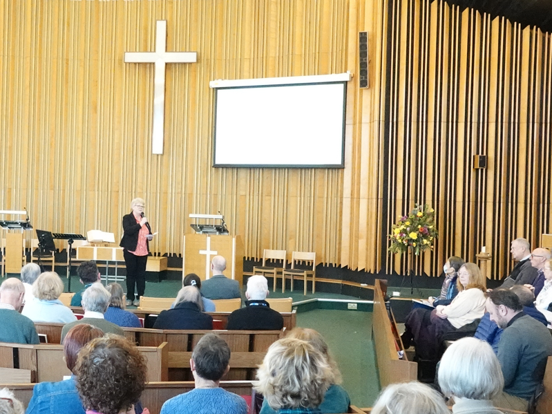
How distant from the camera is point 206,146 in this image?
43.5 ft

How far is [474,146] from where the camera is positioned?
12074 mm

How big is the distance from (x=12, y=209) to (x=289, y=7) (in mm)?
5229

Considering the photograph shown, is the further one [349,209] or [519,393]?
[349,209]

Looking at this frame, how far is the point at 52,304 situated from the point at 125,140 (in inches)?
322

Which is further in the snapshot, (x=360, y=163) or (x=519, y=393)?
(x=360, y=163)

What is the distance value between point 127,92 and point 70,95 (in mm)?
923

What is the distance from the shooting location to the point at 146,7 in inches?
521

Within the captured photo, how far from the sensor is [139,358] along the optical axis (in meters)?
2.64

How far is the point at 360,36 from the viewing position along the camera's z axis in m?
12.1

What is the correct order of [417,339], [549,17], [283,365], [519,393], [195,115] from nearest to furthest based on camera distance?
[283,365]
[519,393]
[417,339]
[549,17]
[195,115]

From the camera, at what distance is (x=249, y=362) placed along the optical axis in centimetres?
503

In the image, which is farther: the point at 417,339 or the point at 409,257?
the point at 409,257

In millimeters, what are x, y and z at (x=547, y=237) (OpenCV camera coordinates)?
(3365, 380, 11439)

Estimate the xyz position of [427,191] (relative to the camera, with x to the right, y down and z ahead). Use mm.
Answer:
(2034, -218, 12161)

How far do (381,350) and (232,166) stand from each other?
6.39m

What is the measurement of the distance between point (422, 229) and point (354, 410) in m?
8.27

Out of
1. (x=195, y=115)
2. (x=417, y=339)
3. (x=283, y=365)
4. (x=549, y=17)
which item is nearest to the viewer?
(x=283, y=365)

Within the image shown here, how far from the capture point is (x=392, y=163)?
12.3 metres

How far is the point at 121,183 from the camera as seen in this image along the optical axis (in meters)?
13.4

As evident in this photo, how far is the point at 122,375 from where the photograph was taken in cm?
249

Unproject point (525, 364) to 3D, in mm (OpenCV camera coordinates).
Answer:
(1299, 830, 4794)

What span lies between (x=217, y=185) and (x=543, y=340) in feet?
28.8
